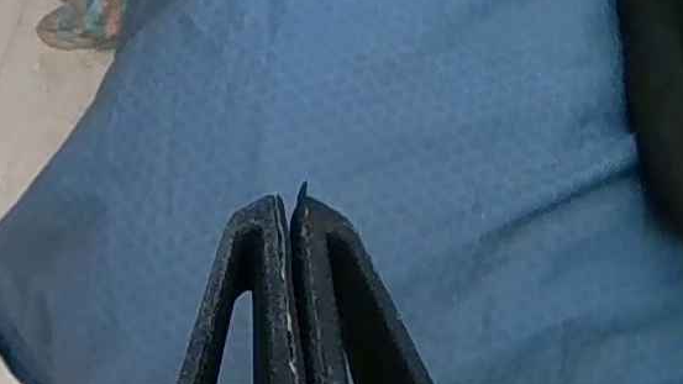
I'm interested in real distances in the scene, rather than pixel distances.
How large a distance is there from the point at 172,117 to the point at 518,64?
0.488 feet

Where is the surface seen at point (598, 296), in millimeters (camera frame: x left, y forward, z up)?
(-100, 338, -42)

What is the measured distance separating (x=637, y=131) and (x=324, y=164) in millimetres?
138

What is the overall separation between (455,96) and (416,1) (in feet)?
0.16

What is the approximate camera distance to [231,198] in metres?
0.33

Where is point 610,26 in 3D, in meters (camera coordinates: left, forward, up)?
(-0.118, 0.391, 0.073)

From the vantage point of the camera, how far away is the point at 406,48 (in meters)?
0.35

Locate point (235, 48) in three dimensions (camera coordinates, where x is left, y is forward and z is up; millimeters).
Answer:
(46, 342, 60)

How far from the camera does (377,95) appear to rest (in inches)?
13.53

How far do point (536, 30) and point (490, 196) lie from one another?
84 millimetres

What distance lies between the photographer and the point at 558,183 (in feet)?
1.14

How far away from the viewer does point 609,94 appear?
1.227ft

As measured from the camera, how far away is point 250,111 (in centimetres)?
33.4

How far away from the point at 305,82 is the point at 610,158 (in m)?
0.13

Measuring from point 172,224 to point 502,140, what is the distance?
0.14m

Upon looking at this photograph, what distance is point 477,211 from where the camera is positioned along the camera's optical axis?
0.34 metres

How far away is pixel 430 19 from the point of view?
36.4cm

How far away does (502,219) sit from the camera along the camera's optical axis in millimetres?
338
